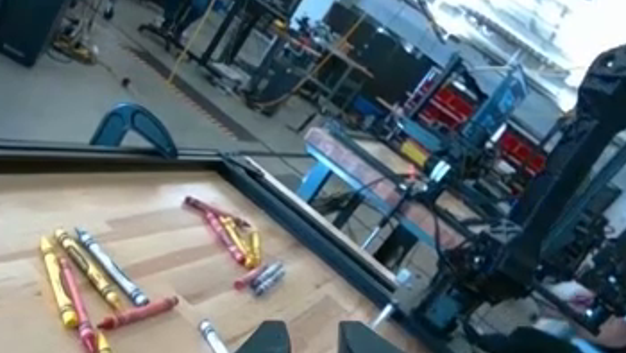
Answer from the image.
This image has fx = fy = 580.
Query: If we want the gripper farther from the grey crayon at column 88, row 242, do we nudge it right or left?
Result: right
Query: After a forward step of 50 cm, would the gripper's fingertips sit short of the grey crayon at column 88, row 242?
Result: No.
